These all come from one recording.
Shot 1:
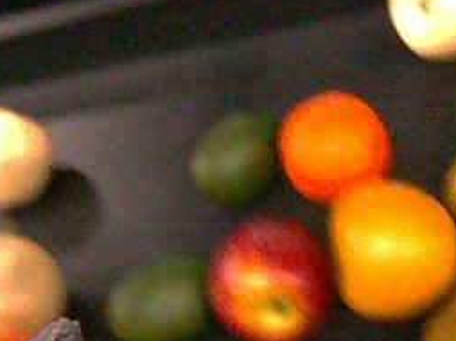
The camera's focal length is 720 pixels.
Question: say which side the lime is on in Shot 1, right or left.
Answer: left

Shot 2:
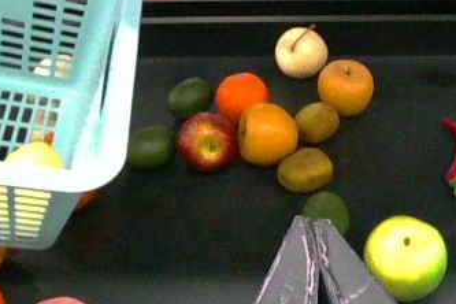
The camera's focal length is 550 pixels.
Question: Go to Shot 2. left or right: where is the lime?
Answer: right

